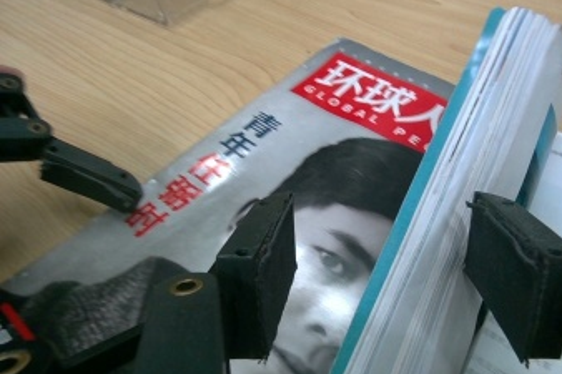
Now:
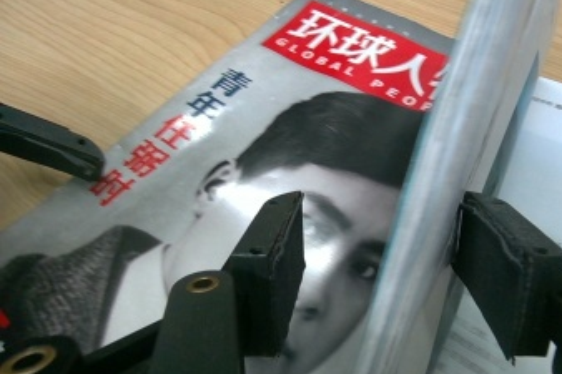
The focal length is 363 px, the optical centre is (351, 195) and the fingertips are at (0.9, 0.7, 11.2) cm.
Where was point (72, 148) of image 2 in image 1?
[115, 181]
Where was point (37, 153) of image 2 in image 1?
[82, 185]
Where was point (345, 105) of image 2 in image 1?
[370, 150]
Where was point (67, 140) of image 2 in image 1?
[111, 174]
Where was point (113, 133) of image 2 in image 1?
[149, 168]
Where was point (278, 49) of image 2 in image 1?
[306, 95]
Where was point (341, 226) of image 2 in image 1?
[367, 266]
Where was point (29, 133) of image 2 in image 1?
[79, 167]
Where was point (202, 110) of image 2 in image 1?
[234, 149]
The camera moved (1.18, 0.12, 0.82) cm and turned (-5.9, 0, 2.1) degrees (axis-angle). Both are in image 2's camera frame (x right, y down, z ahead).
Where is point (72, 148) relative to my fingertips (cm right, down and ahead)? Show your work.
Match in image 1: (115, 181)
Lens distortion: small
Without the rotation = (115, 181) rotated by (5.9, 0, -2.1) degrees = (112, 152)
Disparity in x = 112 - 72 = 40 px
Pixels from centre = 112 - 351 = -239 px
Depth = (focal length * move right - pixels from centre * move ahead) / disparity = (363 * 1.18 - (-239) * 0.82) / 40 = (428.34 - (-195.98)) / 40 = 624.32 / 40 = 15.6 cm
Right of the camera ≈ -12.2 cm
Down from the camera ≈ -2.0 cm
From the fingertips = (right, down, depth) - fingertips = (-12.2, -2.0, 15.6) - (0.9, 0.7, 11.2) = (-13.1, -2.7, 4.4) cm
Between the fingers? no
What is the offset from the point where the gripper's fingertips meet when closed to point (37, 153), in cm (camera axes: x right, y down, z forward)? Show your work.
Match in image 1: (82, 185)
Lens distortion: small
Without the rotation = (82, 185) rotated by (5.9, 0, -2.1) degrees = (79, 157)
Disparity in x = 79 - 37 = 42 px
Pixels from centre = 79 - 351 = -272 px
Depth = (focal length * move right - pixels from centre * move ahead) / disparity = (363 * 1.18 - (-272) * 0.82) / 42 = (428.34 - (-223.04)) / 42 = 651.38 / 42 = 15.5 cm
Right of the camera ≈ -13.6 cm
Down from the camera ≈ -1.8 cm
From the fingertips = (right, down, depth) - fingertips = (-13.6, -1.8, 15.5) - (0.9, 0.7, 11.2) = (-14.5, -2.5, 4.3) cm
Between the fingers? no
